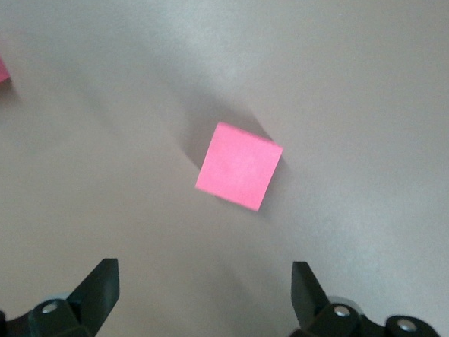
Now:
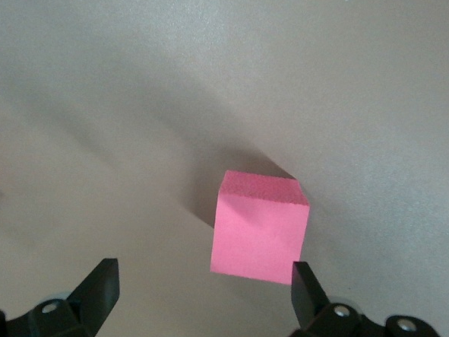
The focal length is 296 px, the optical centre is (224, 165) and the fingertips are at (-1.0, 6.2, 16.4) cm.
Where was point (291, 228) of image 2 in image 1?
[265, 164]
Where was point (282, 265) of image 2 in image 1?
[254, 192]
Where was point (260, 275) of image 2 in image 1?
[235, 197]
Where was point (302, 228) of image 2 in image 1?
[274, 165]
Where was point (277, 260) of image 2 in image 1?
[250, 186]
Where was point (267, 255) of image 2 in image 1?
[243, 181]
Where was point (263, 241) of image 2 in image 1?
[241, 170]
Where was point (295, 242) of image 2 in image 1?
[267, 174]
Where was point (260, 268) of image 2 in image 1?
[235, 190]
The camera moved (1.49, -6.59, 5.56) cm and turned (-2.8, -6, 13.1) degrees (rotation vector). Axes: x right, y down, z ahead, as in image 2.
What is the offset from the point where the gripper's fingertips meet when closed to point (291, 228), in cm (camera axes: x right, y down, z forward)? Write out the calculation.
Same point in image 1: (265, 164)
Lens distortion: small
Without the rotation = (265, 164) rotated by (2.8, 6, -13.1) degrees = (294, 136)
Shift in y = 136 - 228 = -92 px
Pixels from centre = 136 - 165 = -29 px
Depth = (focal length · move down - pixels from centre · move ahead) / shift = (296 · (-6.59) - (-29) · 5.56) / (-92) = (-1950.64 - (-161.24)) / (-92) = -1789.4 / (-92) = 19.4 cm
Right of the camera = (x - centre x) · depth / focal length = (291 - 224) · 19.4 / 296 = 4.4 cm
Down from the camera = (y - centre y) · depth / focal length = (228 - 165) · 19.4 / 296 = 4.1 cm
Offset = (right, down, depth) - fingertips = (4.4, 4.1, 19.4) - (-1.0, 6.2, 16.4) = (5.4, -2.1, 3.0) cm
Would closing now pinch that exact spot? no
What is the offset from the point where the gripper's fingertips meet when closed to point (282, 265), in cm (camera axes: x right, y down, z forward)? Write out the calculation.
Same point in image 1: (254, 192)
Lens distortion: small
Without the rotation = (254, 192) rotated by (2.8, 6, -13.1) degrees = (289, 167)
Shift in y = 167 - 265 = -98 px
Pixels from centre = 167 - 165 = 2 px
Depth = (focal length · move down - pixels from centre · move ahead) / shift = (296 · (-6.59) - 2 · 5.56) / (-98) = (-1950.64 - 11.12) / (-98) = -1961.76 / (-98) = 20.0 cm
Right of the camera = (x - centre x) · depth / focal length = (282 - 224) · 20.0 / 296 = 3.9 cm
Down from the camera = (y - centre y) · depth / focal length = (265 - 165) · 20.0 / 296 = 6.8 cm
Offset = (right, down, depth) - fingertips = (3.9, 6.8, 20.0) - (-1.0, 6.2, 16.4) = (4.9, 0.6, 3.6) cm
Would closing now pinch that exact spot? no
